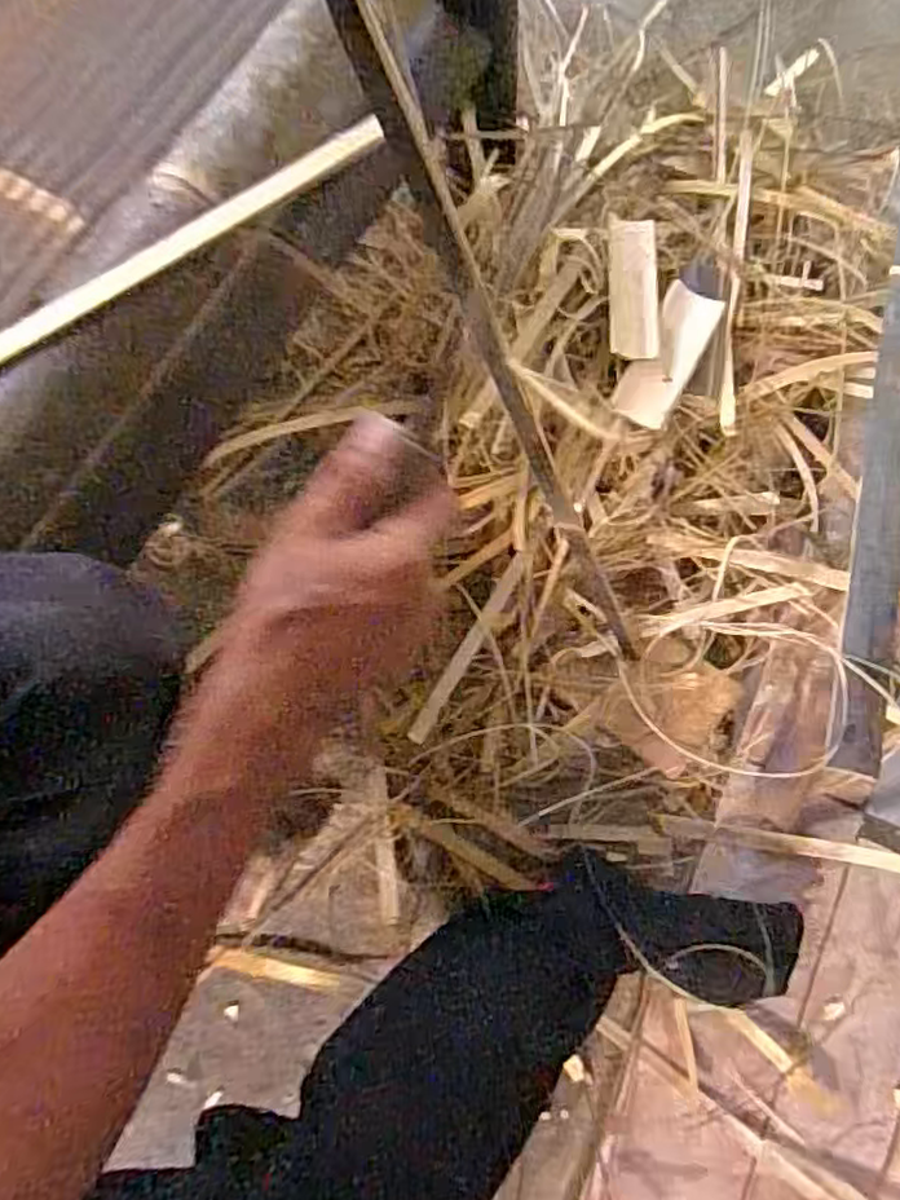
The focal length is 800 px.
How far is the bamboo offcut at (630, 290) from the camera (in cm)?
75.9
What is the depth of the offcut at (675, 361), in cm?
76.9
